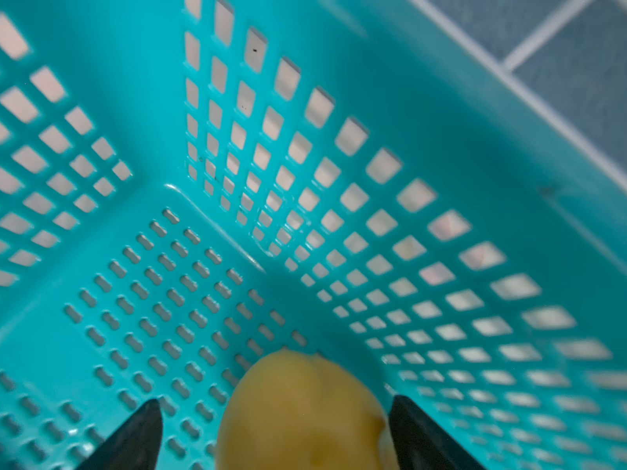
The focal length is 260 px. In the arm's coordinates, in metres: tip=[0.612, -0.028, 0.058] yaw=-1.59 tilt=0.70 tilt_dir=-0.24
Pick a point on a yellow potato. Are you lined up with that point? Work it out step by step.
Yellow potato: pixel (304, 418)
Spot straight below the gripper: (272, 409)
Gap right in the picture: about 0.010 m
Gap up in the picture: about -0.001 m
Picture right, in the arm's axes = (cos(yaw), sin(yaw)) = (cos(-1.59), sin(-1.59)) = (-0.019, -1.000)
Picture up, in the arm's axes = (-sin(yaw), cos(yaw)) = (1.000, -0.019)
Move = gap right * picture right + gap up * picture up = 0.010 * (-0.019, -1.000) + (-0.001) * (1.000, -0.019) = (-0.001, -0.010) m
New position = tip + move = (0.612, -0.028) + (-0.001, -0.010) = (0.611, -0.038) m
Length of the move = sqrt((-0.001)^2 + (-0.010)^2) = 0.010 m
Lined up (within 0.02 m)? 0.010 < 0.02, so yes
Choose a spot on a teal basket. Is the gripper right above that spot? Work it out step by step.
Teal basket: pixel (205, 185)
Spot straight below the gripper: (272, 409)
Gap right in the picture: about -0.029 m
Gap up in the picture: about 0.089 m
Picture right, in the arm's axes = (cos(yaw), sin(yaw)) = (cos(-1.59), sin(-1.59)) = (-0.019, -1.000)
Picture up, in the arm's axes = (-sin(yaw), cos(yaw)) = (1.000, -0.019)
Move = gap right * picture right + gap up * picture up = -0.029 * (-0.019, -1.000) + 0.089 * (1.000, -0.019) = (0.090, 0.027) m
New position = tip + move = (0.612, -0.028) + (0.090, 0.027) = (0.702, -0.001) m
Length of the move = sqrt(0.090^2 + 0.027^2) = 0.094 m
Lined up (within 0.02 m)? 0.094 >= 0.02, so no
